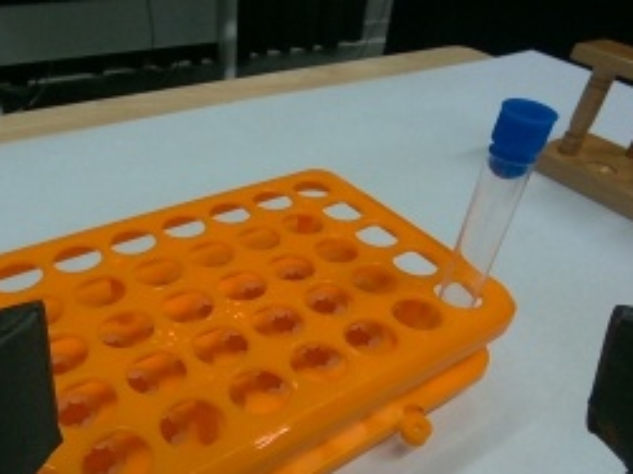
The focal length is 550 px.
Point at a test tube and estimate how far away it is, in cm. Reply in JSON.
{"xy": [528, 119], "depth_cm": 15.5}
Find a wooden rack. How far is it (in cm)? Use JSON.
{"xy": [586, 162], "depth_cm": 37.9}
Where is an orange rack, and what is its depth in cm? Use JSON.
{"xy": [261, 341], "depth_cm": 17.9}
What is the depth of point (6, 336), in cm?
7.4
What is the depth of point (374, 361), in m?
0.176
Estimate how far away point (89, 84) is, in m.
2.011
